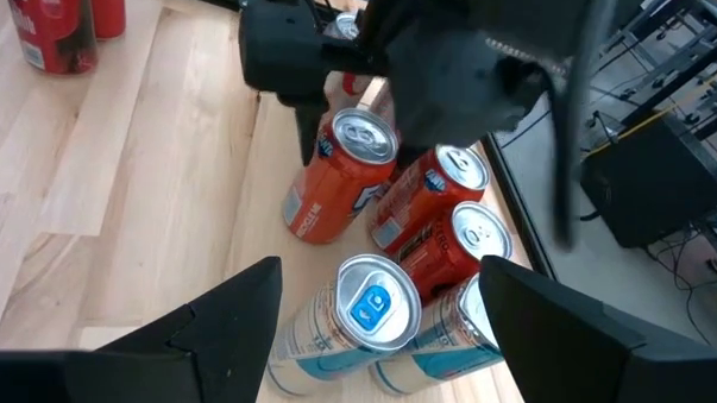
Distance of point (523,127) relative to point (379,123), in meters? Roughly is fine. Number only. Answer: 2.57
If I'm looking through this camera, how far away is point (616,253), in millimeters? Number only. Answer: 2140
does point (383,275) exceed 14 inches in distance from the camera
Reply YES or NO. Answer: NO.
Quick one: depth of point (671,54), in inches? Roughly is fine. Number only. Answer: 140
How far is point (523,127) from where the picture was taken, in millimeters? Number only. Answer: 2591
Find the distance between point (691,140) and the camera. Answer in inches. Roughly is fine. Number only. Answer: 78
